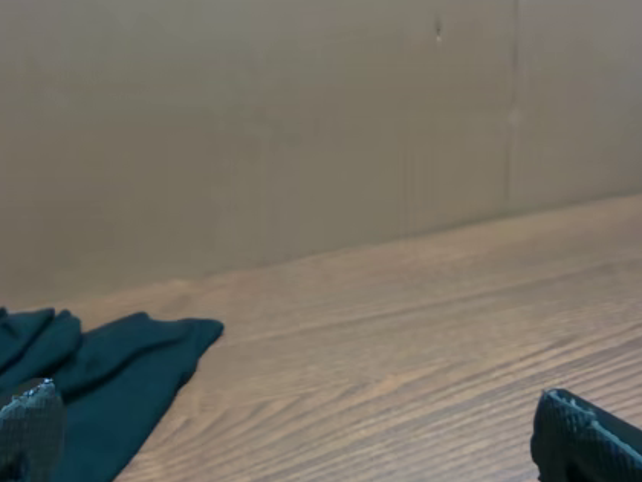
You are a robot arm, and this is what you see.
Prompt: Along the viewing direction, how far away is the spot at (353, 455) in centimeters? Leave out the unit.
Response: 34.9

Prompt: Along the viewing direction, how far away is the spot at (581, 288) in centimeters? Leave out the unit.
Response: 50.7

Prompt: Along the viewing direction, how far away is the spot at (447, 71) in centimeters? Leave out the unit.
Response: 58.0

